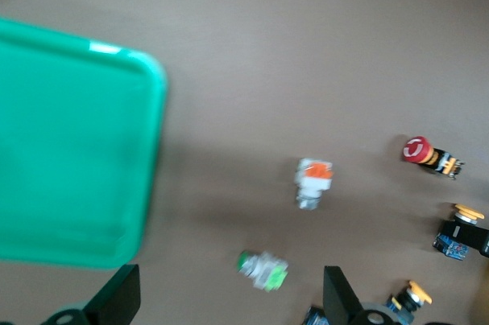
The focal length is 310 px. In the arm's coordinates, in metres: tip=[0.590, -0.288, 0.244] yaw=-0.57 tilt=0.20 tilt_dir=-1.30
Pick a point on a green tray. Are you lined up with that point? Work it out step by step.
Green tray: at (78, 102)
Going straight down, the gripper lands at: (215, 160)
Error right in the image ~ -0.157 m
Error up in the image ~ 0.081 m
Image right, in the arm's axes = (cos(yaw), sin(yaw)) = (cos(-0.57), sin(-0.57)) = (0.842, -0.540)
Image up, in the arm's axes = (-sin(yaw), cos(yaw)) = (0.540, 0.842)
Move = error right * image right + error up * image up = -0.157 * (0.842, -0.540) + 0.081 * (0.540, 0.842) = (-0.088, 0.153) m
New position = tip + move = (0.590, -0.288) + (-0.088, 0.153) = (0.502, -0.135) m
Length of the move = sqrt((-0.088)**2 + 0.153**2) = 0.177 m
Lined up (within 0.02 m)? 0.177 >= 0.02, so no
